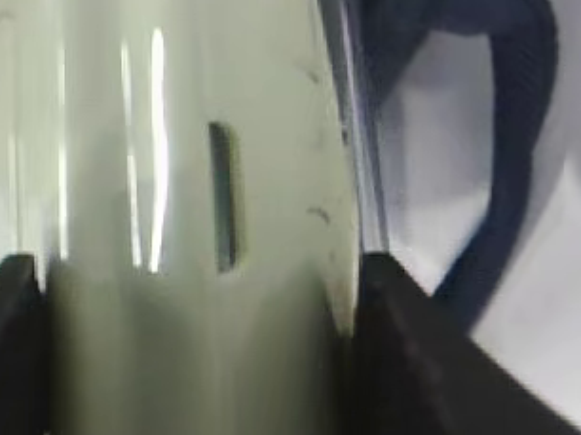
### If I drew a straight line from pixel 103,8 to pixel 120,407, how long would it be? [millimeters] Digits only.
45

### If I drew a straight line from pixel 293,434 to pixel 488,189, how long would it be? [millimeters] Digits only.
178

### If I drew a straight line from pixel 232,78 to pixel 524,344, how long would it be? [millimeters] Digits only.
175

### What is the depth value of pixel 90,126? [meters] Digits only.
0.105

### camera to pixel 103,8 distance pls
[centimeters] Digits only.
10.7

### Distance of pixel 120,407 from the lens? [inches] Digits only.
4.0

